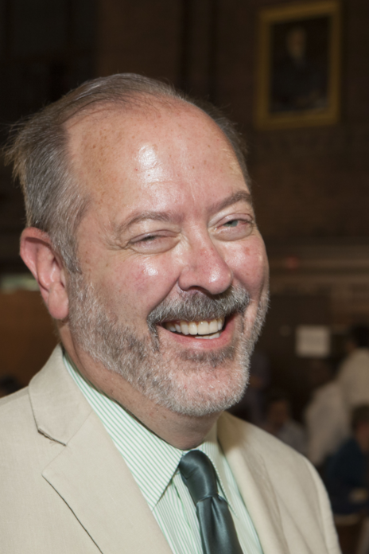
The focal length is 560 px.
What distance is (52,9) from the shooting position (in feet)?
25.4

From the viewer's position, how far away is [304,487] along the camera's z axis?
1.51 metres

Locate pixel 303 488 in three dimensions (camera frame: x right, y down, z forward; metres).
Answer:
(0.32, 0.57, 1.50)

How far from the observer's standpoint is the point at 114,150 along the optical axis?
1129 millimetres

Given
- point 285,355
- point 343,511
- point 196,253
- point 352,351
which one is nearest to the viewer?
point 196,253

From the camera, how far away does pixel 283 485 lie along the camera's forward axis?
1.47 m

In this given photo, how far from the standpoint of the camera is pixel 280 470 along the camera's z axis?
4.93ft

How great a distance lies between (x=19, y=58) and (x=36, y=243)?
7.45 meters

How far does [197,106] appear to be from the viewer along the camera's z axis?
1369mm

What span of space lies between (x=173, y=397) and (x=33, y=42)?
308 inches

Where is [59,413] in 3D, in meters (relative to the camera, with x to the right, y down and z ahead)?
(-0.26, 0.28, 1.16)

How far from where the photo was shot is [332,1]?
590cm

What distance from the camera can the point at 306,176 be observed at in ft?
20.1

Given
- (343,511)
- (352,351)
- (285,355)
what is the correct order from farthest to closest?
(285,355)
(352,351)
(343,511)

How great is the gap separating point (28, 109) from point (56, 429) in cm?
697

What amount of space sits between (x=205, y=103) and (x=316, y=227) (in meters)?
4.86

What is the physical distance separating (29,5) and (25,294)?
4.59 m

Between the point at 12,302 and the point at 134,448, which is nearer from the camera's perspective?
the point at 134,448

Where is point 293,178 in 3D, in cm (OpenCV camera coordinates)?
(121, -108, 619)

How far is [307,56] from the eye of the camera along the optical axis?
6.13 meters

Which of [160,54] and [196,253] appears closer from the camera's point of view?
[196,253]

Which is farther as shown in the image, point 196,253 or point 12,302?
point 12,302

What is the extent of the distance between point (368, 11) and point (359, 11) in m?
0.09
